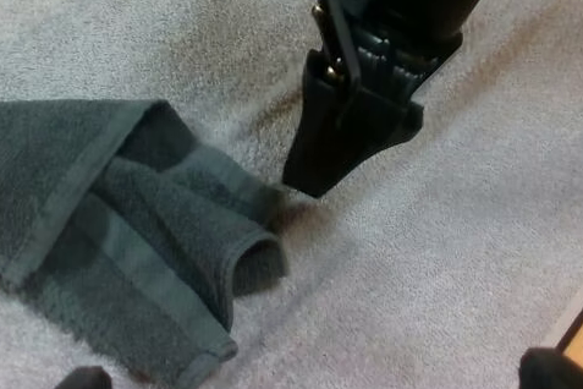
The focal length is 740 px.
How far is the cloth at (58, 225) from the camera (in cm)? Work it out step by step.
Real size ≈ 10.4 cm
Edges: (18, 292), (133, 102)
Size in the image = sqrt((133 - 18)^2 + (292 - 102)^2) = 222 px
Distance = focal length * real size / size in the image = 740 * 10.4 / 222 = 34.7 cm
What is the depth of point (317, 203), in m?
0.387
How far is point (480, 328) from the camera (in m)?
0.375
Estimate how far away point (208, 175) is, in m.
0.379
